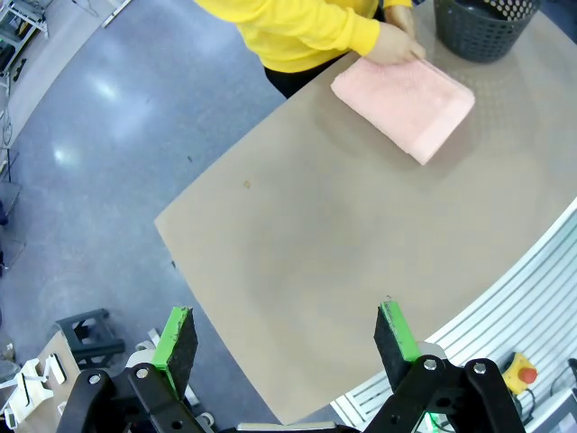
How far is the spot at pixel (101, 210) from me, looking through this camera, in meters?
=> 1.992
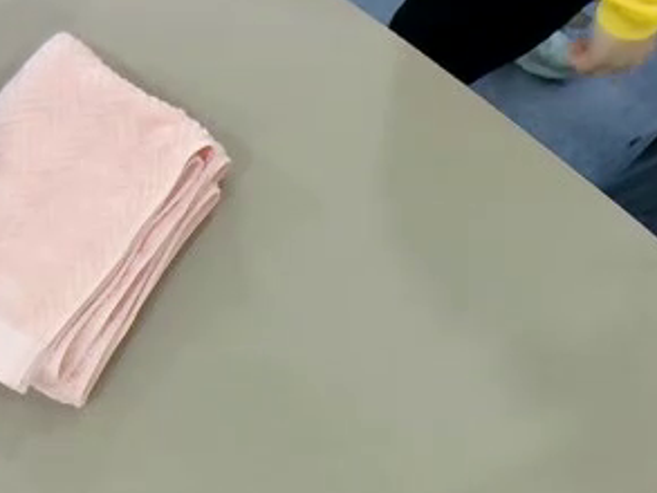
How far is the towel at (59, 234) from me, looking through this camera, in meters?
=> 0.612
